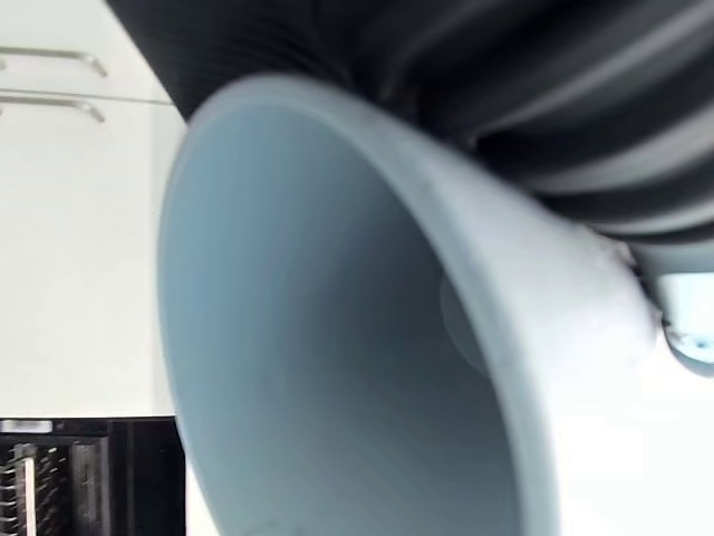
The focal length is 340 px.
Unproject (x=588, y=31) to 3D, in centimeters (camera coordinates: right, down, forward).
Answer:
(2.5, -2.8, 3.9)

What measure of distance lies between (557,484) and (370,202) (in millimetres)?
78

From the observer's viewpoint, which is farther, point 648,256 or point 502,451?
point 502,451

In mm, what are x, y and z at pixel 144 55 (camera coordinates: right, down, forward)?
(-55, -54, 84)

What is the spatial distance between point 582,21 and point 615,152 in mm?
20

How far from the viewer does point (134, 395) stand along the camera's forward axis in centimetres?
42.4

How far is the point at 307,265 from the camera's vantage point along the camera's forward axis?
114 mm

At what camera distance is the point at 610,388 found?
0.191 ft

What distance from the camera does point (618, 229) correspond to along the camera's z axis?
0.06 meters

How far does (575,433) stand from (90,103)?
0.55 meters

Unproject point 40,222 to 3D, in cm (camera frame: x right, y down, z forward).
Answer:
(-38.5, -6.3, 39.9)

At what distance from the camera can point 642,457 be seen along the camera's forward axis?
6.0cm

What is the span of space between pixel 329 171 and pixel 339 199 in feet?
0.04

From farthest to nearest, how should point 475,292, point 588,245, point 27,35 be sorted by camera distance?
point 27,35 > point 588,245 > point 475,292

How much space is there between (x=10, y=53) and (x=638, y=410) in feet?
2.10

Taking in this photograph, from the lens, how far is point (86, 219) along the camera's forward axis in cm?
40.5

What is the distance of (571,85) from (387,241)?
73 millimetres

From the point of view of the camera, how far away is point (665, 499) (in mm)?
61

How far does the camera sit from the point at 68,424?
0.42 metres

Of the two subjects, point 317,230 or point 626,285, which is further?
point 317,230

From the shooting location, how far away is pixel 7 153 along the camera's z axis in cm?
39.1

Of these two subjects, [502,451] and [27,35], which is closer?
[502,451]

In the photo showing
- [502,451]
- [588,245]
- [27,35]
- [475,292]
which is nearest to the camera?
[475,292]
